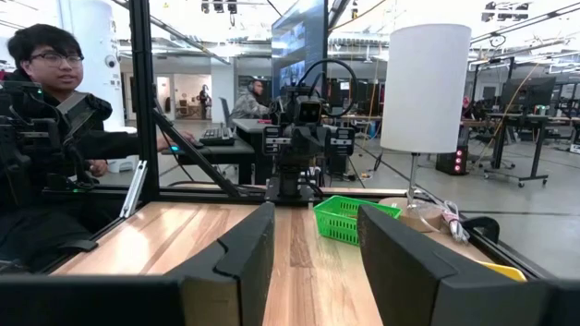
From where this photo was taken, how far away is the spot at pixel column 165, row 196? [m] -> 0.783 m
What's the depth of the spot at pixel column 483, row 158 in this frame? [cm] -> 486.5 cm
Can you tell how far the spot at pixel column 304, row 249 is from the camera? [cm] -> 55.0 cm
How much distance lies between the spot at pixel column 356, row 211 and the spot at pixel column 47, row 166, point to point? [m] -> 0.760 m
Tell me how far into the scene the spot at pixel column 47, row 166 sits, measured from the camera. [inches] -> 29.1 in
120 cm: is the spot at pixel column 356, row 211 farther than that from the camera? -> nope
